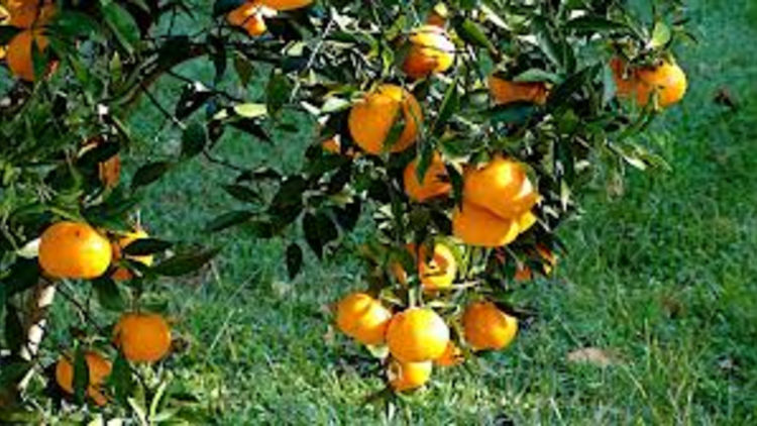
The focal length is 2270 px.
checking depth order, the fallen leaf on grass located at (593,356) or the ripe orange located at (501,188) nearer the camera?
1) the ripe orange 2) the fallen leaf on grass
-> 1
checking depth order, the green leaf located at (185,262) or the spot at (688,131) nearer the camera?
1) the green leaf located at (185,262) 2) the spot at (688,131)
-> 1
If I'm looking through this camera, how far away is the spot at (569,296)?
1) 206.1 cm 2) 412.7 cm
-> 2
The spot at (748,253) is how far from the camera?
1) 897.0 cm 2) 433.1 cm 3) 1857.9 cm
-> 2
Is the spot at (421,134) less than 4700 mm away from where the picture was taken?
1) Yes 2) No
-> 1
